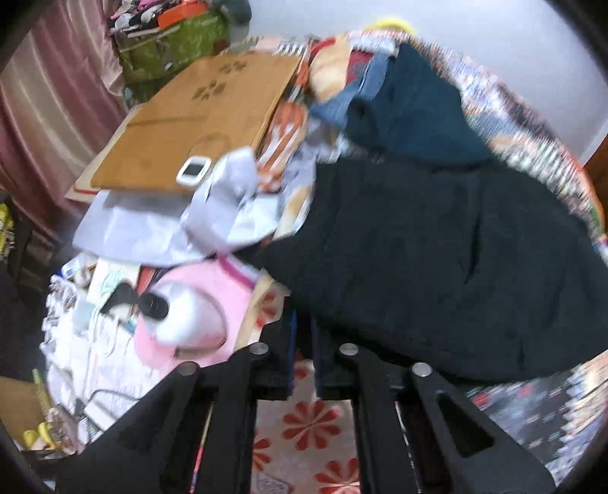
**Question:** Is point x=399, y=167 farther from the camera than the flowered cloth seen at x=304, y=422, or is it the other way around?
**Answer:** I'd go with point x=399, y=167.

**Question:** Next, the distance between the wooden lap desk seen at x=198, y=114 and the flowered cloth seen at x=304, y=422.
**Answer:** I'd say 46.7 centimetres.

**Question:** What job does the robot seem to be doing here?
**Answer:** Handling or folding clothes

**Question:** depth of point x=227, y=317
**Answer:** Roughly 26.6 centimetres from the viewpoint.

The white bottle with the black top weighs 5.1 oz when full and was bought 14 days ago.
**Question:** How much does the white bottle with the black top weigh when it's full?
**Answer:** 5.1 oz

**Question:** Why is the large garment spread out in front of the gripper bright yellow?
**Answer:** The large garment in front of the gripper is black, not bright yellow.

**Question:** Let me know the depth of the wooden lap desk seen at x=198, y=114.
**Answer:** It's 34.7 centimetres away.

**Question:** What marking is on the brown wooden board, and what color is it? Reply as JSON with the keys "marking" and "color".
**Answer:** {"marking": "paw prints", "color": "dark brown"}

